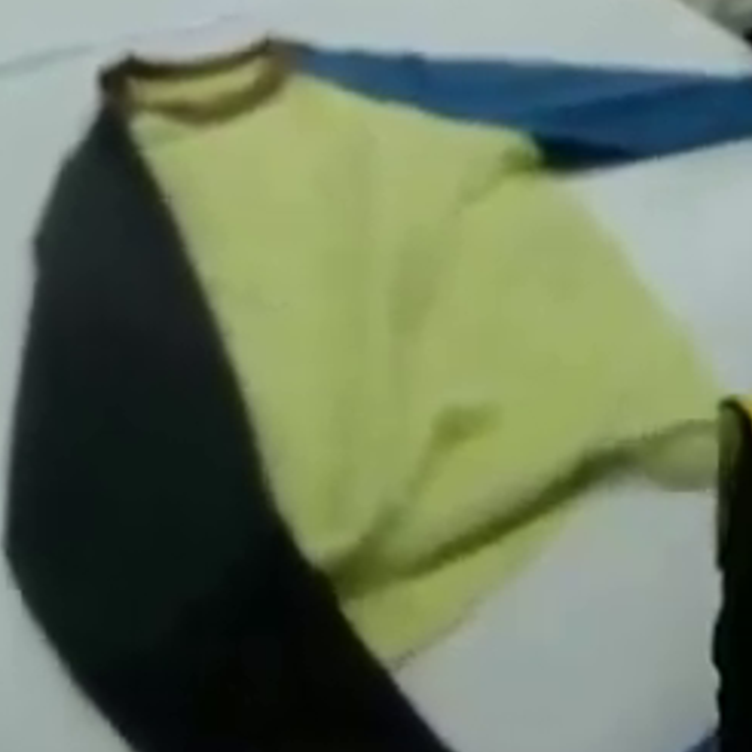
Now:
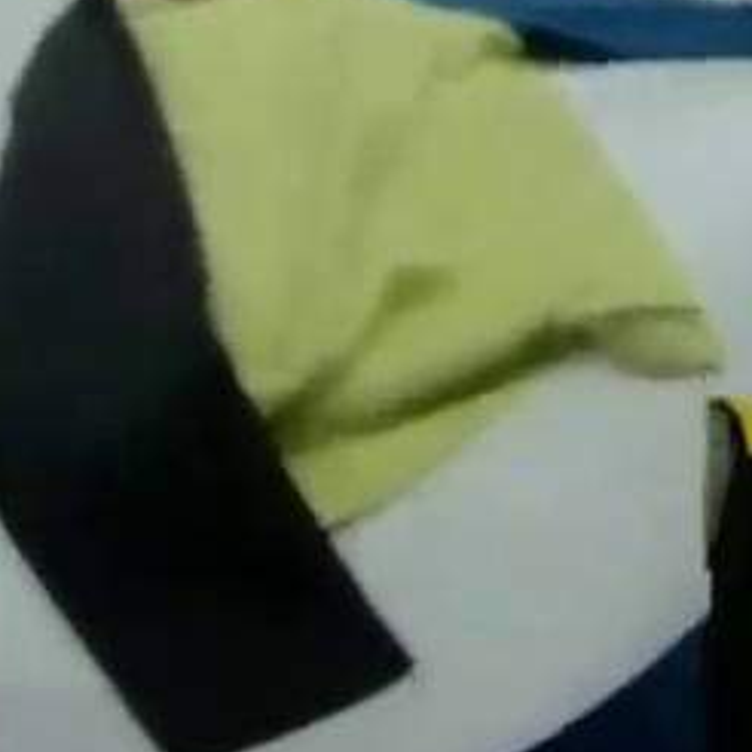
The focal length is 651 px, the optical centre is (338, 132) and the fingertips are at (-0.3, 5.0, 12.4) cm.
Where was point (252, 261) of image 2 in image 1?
[295, 413]
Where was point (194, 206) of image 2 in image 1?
[230, 355]
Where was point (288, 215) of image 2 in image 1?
[327, 359]
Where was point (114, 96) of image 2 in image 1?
[137, 236]
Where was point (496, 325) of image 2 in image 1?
[543, 456]
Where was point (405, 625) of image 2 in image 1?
[464, 744]
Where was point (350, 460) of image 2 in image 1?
[409, 596]
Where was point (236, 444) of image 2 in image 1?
[296, 600]
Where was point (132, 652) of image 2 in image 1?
out of view
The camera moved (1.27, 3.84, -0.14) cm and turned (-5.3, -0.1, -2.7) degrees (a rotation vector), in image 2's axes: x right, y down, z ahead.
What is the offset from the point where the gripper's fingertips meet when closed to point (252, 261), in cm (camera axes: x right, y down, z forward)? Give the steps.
Same point in image 1: (295, 413)
Lens distortion: too large to triangulate
Estimated depth ≈ 25.1 cm
Right of the camera ≈ -3.4 cm
Down from the camera ≈ 5.1 cm
Offset = (right, down, depth) − fingertips = (-3.4, 5.1, 25.1) − (-0.3, 5.0, 12.4) = (-3.1, 0.1, 12.7) cm
Would closing now pinch that exact spot? no
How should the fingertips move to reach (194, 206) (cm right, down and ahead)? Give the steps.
Same point in image 1: (230, 355)
Lens distortion: too large to triangulate
Estimated depth ≈ 27.4 cm
Right of the camera ≈ -6.2 cm
Down from the camera ≈ 3.2 cm
Offset = (right, down, depth) − fingertips = (-6.2, 3.2, 27.4) − (-0.3, 5.0, 12.4) = (-5.9, -1.8, 15.0) cm
Would closing now pinch that exact spot? no
